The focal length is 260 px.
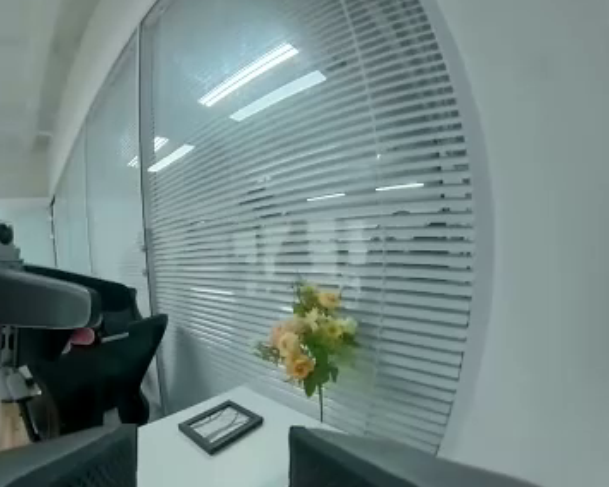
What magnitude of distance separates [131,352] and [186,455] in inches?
21.12

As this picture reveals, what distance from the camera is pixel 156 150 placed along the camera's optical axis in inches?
37.43

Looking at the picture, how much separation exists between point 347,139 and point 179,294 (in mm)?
747

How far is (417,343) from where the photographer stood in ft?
1.51

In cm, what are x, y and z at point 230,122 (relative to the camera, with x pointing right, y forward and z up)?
(-19.0, 71.7, 35.2)

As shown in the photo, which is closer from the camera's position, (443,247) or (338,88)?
(443,247)

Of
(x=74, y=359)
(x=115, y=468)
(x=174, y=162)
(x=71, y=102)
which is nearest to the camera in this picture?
(x=115, y=468)

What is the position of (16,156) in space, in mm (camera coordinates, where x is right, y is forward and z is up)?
(-4985, 2913, 2011)

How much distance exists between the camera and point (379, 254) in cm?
51.0

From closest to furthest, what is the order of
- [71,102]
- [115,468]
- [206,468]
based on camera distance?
[115,468], [206,468], [71,102]

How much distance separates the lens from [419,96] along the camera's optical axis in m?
0.47

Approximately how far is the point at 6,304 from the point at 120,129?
150.1 cm

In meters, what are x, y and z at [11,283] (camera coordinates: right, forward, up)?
(-0.153, 0.081, -0.013)

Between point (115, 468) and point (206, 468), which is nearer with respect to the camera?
point (115, 468)

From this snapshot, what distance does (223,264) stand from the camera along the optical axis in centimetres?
73.5

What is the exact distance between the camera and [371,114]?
521mm

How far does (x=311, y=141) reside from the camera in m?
0.59

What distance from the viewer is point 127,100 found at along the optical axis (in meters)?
1.11

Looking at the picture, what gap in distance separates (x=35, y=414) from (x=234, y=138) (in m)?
1.34

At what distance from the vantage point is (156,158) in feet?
3.11

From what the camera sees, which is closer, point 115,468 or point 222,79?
point 115,468

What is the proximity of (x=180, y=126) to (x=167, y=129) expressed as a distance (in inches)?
4.08

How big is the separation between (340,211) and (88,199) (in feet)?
6.71
